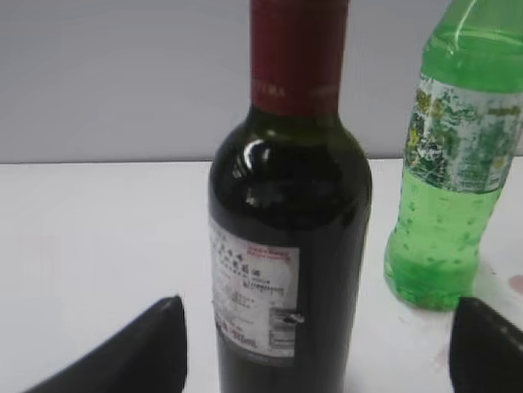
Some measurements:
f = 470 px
the wine bottle seen at (288, 230) distance (gripper tips): 3.6 cm
